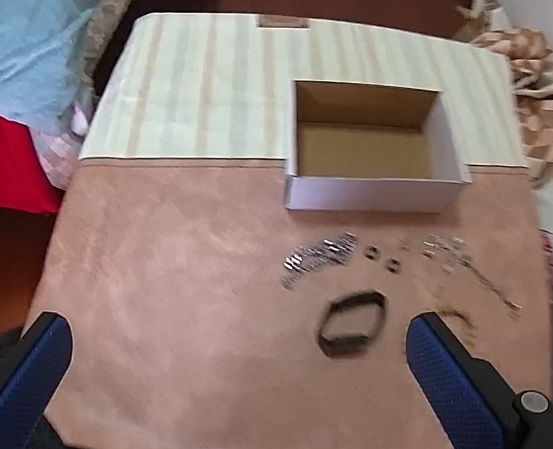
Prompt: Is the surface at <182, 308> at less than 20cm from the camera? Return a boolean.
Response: False

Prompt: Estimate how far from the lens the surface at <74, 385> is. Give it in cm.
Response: 34.3cm.

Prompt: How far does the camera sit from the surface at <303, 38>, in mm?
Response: It's 541mm away.

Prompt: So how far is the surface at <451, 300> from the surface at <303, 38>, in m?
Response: Estimated: 0.398m.

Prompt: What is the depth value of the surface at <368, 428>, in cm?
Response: Roughly 34.7cm.

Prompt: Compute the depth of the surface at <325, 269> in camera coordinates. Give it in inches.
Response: Maybe 16.1in.

